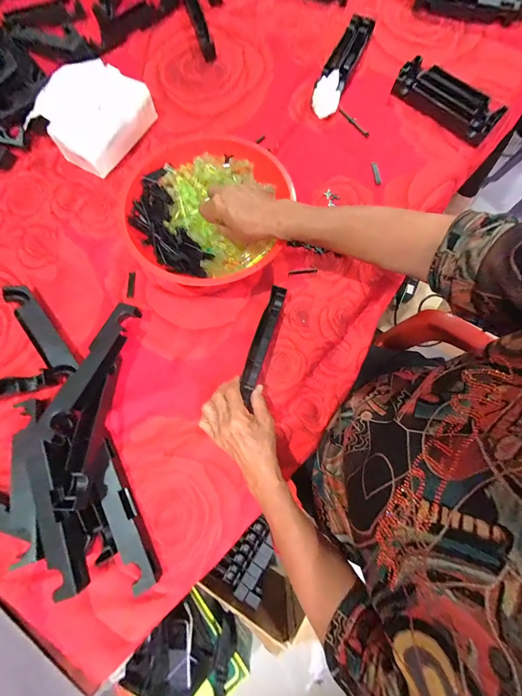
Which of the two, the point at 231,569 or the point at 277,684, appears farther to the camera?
the point at 277,684

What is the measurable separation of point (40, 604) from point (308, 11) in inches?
44.73

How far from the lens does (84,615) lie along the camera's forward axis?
350mm

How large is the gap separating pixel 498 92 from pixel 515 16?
0.142 metres

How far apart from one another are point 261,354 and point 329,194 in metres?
0.318

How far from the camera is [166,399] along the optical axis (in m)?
0.407

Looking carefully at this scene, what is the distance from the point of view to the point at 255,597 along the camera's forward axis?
0.645m

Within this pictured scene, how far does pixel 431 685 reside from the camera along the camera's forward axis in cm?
15.8

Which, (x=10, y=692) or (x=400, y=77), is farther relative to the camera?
(x=400, y=77)

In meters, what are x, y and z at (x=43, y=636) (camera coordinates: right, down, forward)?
(-0.260, 0.346, 0.342)

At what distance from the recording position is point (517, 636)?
137 millimetres

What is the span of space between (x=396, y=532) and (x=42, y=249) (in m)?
0.609

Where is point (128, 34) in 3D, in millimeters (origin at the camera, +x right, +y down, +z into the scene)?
(-273, -647, 588)

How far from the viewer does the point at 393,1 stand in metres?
0.623

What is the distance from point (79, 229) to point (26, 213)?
0.332 ft

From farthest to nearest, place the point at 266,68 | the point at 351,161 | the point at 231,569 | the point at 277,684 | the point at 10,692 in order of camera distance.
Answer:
the point at 277,684 > the point at 231,569 > the point at 266,68 > the point at 351,161 > the point at 10,692

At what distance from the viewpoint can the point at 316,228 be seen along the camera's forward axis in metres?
0.348

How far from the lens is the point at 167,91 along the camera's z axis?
56.9cm

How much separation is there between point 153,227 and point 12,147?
0.348 metres

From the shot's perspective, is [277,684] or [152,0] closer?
[152,0]

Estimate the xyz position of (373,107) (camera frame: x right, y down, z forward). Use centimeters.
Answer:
(21.8, -46.6, 55.2)

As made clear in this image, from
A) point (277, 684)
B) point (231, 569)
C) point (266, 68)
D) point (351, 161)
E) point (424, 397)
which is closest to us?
point (424, 397)

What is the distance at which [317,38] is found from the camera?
58.9cm
